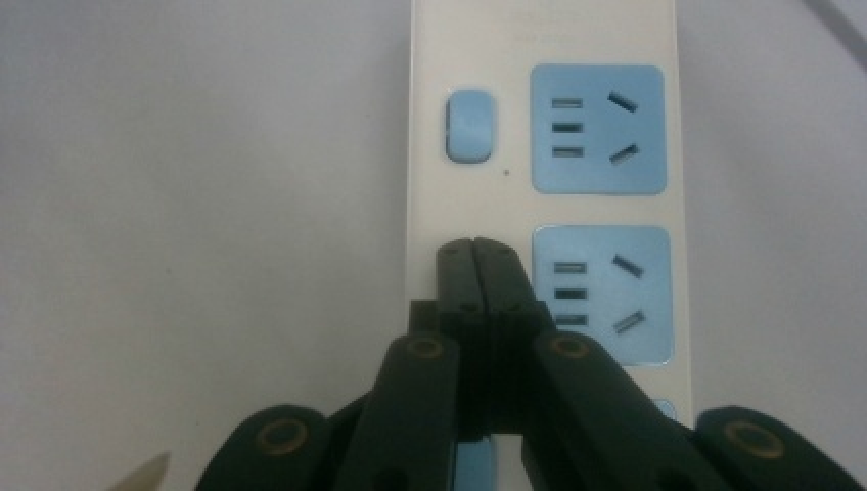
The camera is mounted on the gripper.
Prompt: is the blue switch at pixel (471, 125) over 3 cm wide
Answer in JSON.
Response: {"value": false}

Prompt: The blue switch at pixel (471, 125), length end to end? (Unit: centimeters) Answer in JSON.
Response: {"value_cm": 1.9}

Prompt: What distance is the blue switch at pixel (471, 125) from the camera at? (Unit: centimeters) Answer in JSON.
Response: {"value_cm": 11.3}

